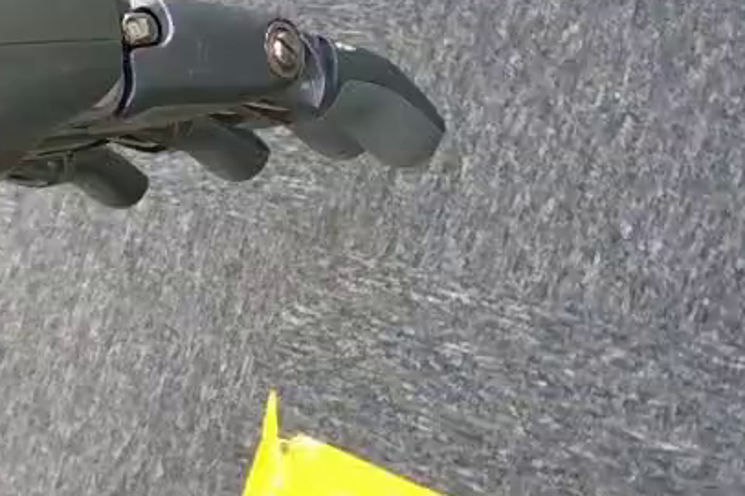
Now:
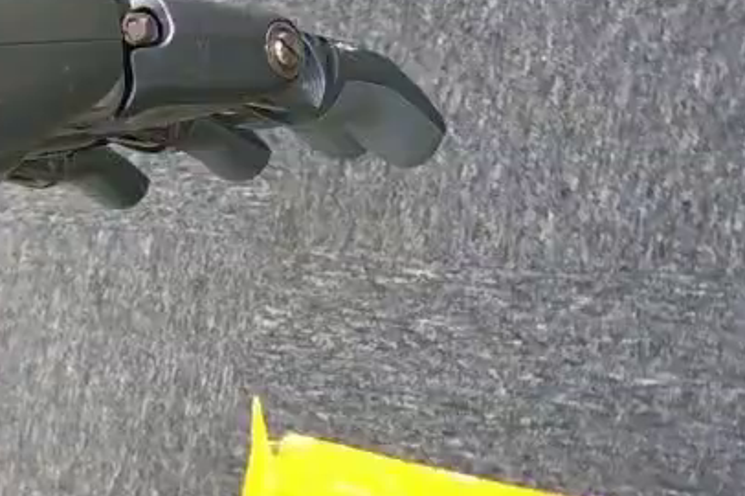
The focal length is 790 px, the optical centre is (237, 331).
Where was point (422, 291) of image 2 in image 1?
[455, 314]
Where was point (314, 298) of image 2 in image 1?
[345, 303]
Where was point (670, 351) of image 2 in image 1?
[697, 420]
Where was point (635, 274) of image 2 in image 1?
[674, 335]
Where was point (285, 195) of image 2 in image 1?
[330, 193]
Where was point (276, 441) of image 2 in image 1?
[286, 440]
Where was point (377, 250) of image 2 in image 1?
[415, 266]
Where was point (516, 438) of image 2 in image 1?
[525, 479]
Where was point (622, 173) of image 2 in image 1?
[679, 229]
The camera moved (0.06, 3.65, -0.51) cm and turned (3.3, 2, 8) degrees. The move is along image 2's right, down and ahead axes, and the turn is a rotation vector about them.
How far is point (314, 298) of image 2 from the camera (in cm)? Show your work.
Same point in image 1: (345, 303)
Lens distortion: small
Corrected for the turn = (345, 303) rotated by (-3.3, -2, -8) degrees = (315, 336)
Shift in y = 336 - 298 = 38 px
Pixels from centre = 336 - 331 = 5 px
Depth = (focal length * move down - pixels from centre * move ahead) / shift = (790 * 3.65 - 5 * (-0.51)) / 38 = (2883.5 - (-2.55)) / 38 = 2886.05 / 38 = 75.9 cm
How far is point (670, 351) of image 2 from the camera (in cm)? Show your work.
Same point in image 1: (697, 420)
Lens distortion: small
Corrected for the turn = (697, 420) rotated by (-3.3, -2, -8) degrees = (674, 402)
Shift in y = 402 - 351 = 51 px
Pixels from centre = 402 - 331 = 71 px
Depth = (focal length * move down - pixels from centre * move ahead) / shift = (790 * 3.65 - 71 * (-0.51)) / 51 = (2883.5 - (-36.21)) / 51 = 2919.71 / 51 = 57.2 cm
